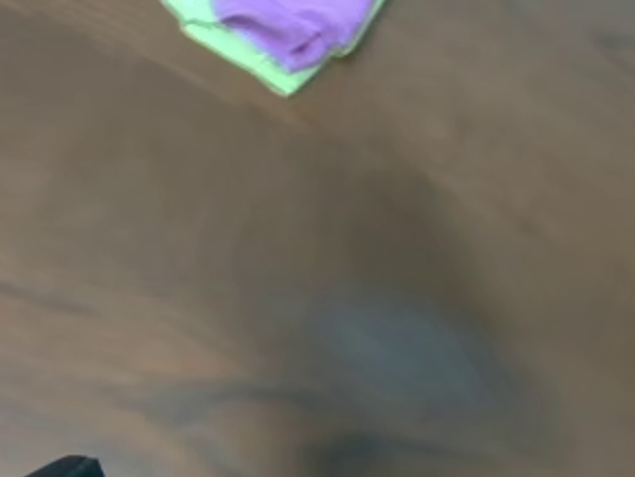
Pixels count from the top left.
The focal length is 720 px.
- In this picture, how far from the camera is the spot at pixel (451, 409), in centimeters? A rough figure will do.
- 46 centimeters
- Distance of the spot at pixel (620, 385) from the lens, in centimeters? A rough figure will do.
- 49 centimeters
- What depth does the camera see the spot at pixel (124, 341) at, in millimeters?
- 444 millimeters
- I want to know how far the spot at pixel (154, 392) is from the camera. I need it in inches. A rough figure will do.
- 17 inches
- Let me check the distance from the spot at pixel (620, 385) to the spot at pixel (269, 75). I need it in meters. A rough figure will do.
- 0.35 meters
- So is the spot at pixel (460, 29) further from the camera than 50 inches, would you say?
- Nope
